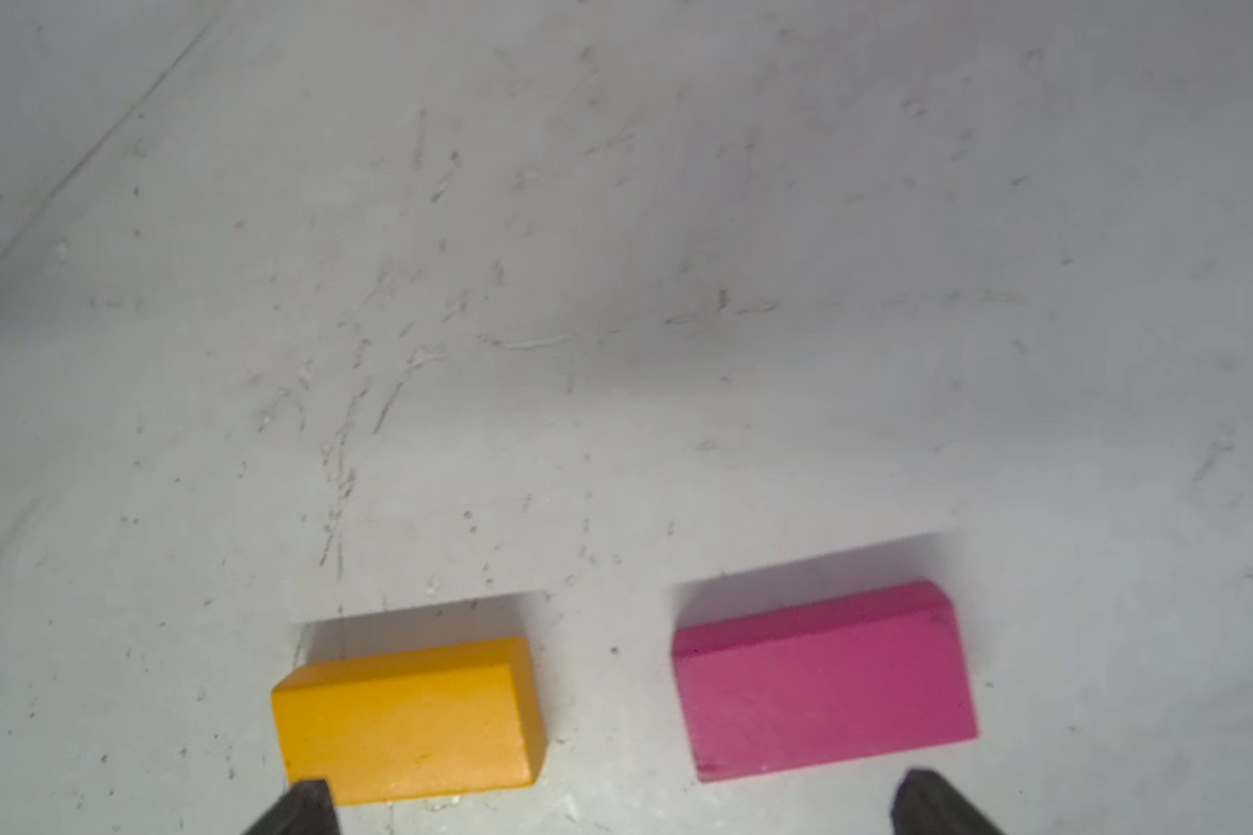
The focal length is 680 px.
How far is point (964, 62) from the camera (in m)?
0.144
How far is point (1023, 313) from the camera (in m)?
0.147
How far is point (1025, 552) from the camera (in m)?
0.152
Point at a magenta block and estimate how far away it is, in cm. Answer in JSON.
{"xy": [823, 685], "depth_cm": 14.5}
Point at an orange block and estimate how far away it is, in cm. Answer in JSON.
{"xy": [411, 725], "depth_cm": 15.8}
